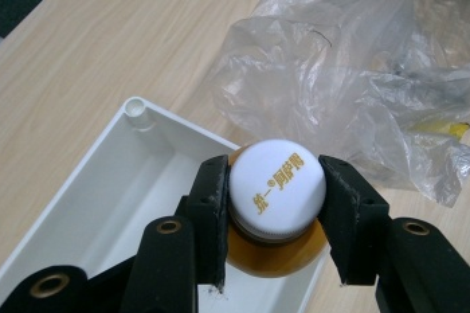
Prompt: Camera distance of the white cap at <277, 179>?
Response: Around 3.6 inches.

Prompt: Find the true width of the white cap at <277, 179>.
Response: Somewhere near 1.2 inches.

